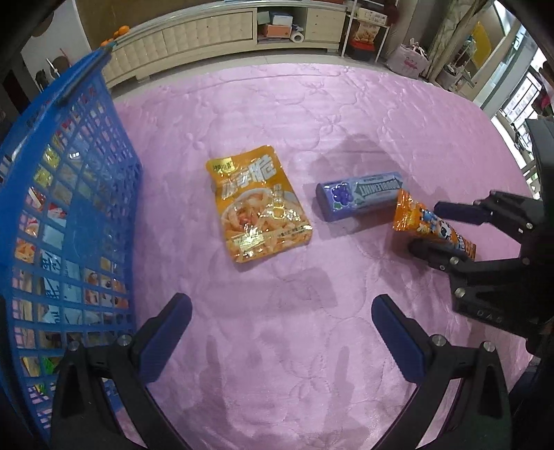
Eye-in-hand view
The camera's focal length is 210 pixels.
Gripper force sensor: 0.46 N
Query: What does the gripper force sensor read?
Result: The gripper force sensor reads 0.46 N.
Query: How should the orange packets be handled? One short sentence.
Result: Grip them gently so the contents aren't crushed.
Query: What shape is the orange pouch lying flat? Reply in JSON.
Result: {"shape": "rectangular"}
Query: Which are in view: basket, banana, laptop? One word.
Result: Basket
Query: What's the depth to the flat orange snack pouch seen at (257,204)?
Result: About 14.8 centimetres
